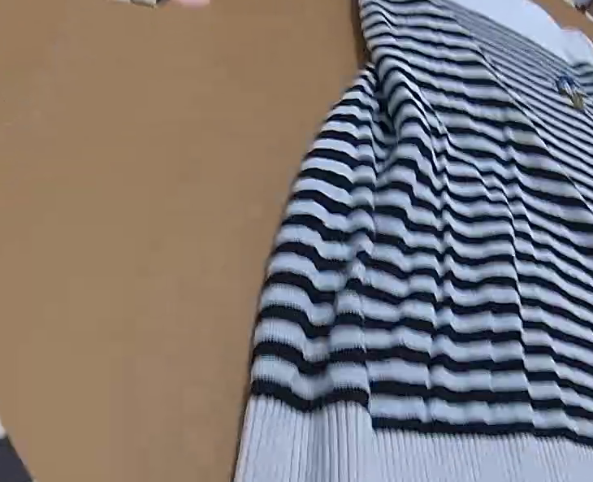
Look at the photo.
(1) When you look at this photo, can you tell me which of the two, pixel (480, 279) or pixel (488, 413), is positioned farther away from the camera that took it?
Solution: Pixel (480, 279)
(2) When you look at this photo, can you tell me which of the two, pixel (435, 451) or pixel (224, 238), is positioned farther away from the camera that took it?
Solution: Pixel (224, 238)
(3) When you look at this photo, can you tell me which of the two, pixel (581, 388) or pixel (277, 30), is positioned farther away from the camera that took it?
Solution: Pixel (277, 30)
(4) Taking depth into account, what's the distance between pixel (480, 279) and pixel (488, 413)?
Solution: 65 millimetres
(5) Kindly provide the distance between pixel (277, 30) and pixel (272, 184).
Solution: 127 millimetres
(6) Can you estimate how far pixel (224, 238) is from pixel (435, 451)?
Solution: 105 millimetres
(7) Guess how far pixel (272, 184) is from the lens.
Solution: 247 millimetres
